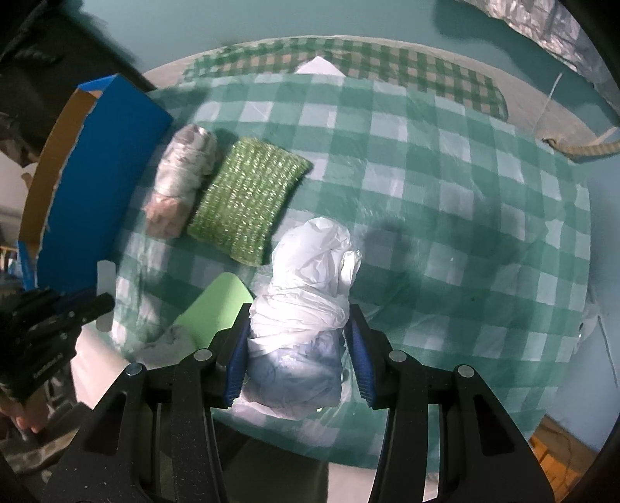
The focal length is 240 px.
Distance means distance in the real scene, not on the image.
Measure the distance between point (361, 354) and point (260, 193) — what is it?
0.516 ft

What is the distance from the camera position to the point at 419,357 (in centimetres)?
16.7

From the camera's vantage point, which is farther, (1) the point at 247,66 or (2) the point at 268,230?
(1) the point at 247,66

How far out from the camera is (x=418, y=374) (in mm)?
64

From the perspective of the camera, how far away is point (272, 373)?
3.42 inches

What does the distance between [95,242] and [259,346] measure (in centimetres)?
28.1

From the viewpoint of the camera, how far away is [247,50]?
61.4cm

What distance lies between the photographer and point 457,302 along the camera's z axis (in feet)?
0.54

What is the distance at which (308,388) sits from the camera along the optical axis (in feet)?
0.28

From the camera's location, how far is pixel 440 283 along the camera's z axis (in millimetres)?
171

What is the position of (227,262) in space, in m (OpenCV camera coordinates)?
(-0.067, 0.011, 0.211)

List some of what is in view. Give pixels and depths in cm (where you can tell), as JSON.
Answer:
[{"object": "blue cardboard box", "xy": [101, 170]}, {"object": "rolled pink-and-white cloth", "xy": [181, 185], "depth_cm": 19.2}]

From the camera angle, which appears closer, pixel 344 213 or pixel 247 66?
pixel 344 213

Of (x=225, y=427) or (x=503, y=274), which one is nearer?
(x=503, y=274)

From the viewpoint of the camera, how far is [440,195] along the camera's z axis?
0.18 meters

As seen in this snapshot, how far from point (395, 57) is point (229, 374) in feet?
2.76

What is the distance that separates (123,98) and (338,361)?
0.31 m

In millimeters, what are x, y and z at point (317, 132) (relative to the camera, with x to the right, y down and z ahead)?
(16, -112, 207)
